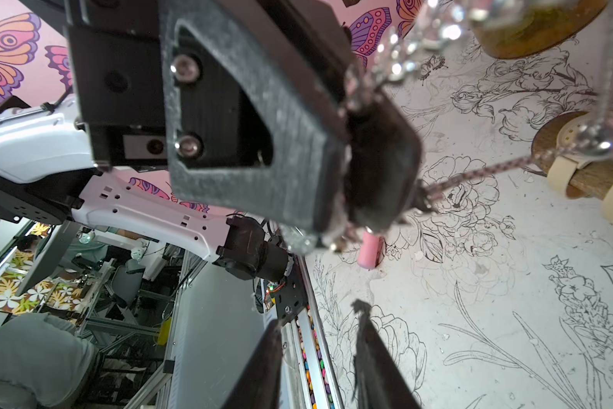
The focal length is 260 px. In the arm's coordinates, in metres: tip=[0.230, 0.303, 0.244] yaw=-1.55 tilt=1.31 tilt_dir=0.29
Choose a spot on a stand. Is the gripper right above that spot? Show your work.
Stand: at (596, 184)
Where the gripper would land: (518, 397)
Gap right in the picture ≈ 0.115 m
Gap up in the picture ≈ 0.097 m
Picture right, in the arm's axes = (cos(yaw), sin(yaw)) = (cos(-1.55), sin(-1.55)) = (0.021, -1.000)
Picture up, in the arm's axes = (-sin(yaw), cos(yaw)) = (1.000, 0.021)
Move = gap right × picture right + gap up × picture up = 0.115 × (0.021, -1.000) + 0.097 × (1.000, 0.021) = (0.099, -0.113) m
Target = tip + move = (0.230, 0.303) + (0.099, -0.113) = (0.329, 0.190) m
Distance to move = √(0.099² + (-0.113)²) = 0.150 m
Lined up (within 0.02 m)? 0.150 ≥ 0.02, so no
